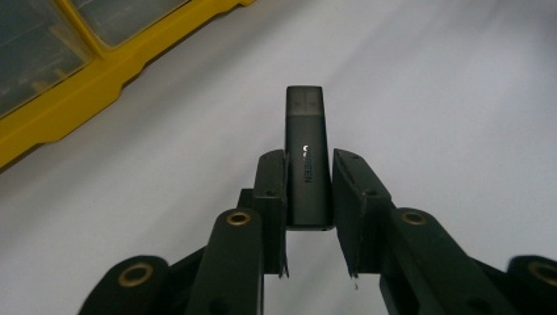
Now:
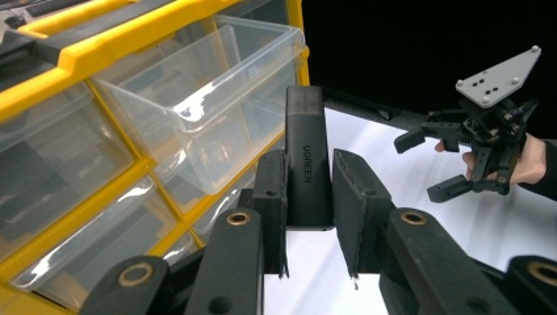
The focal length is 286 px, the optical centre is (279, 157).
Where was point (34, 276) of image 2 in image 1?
out of view
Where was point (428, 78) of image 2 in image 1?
out of view
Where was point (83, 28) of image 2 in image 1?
out of view
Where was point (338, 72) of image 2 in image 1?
out of view
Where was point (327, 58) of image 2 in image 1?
out of view
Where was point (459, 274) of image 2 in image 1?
on the gripper
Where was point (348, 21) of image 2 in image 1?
out of view
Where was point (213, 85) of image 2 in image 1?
out of view
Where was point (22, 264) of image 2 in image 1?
out of view
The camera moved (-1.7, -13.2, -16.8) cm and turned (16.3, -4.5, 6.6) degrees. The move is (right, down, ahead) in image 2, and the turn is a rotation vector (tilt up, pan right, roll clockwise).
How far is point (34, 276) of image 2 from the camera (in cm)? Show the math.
Same point in image 1: out of view, so can't triangulate
Depth by eye ≈ 20.4 cm
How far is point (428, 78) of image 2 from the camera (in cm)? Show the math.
Same point in image 1: out of view, so can't triangulate
Depth by eye ≈ 118.9 cm
